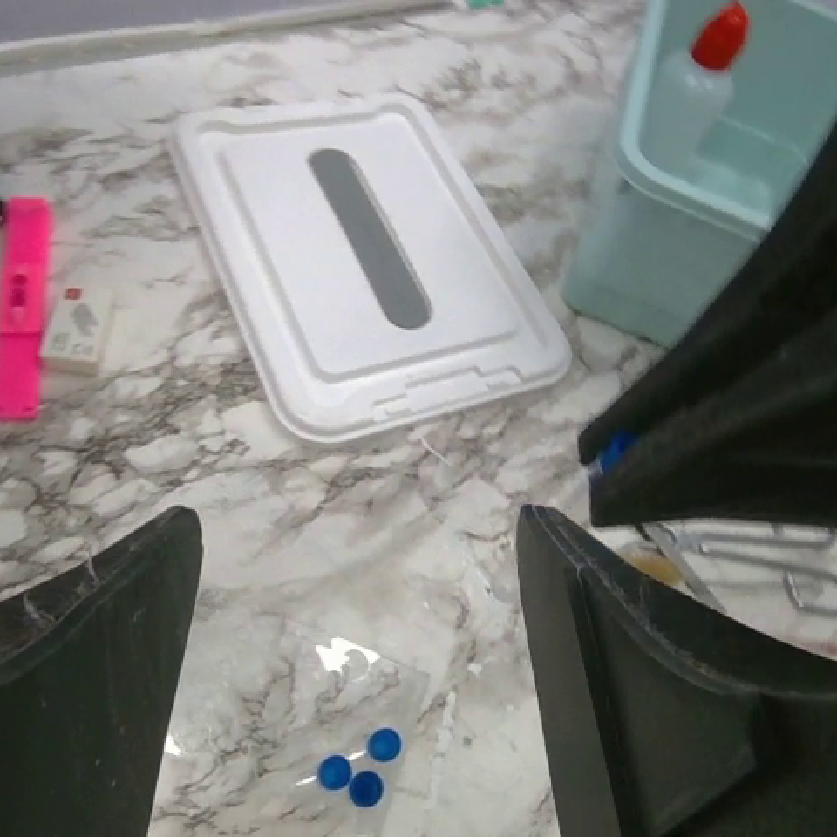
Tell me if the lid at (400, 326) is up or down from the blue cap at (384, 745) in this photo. up
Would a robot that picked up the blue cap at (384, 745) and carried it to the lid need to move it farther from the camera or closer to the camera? farther
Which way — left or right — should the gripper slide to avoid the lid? left
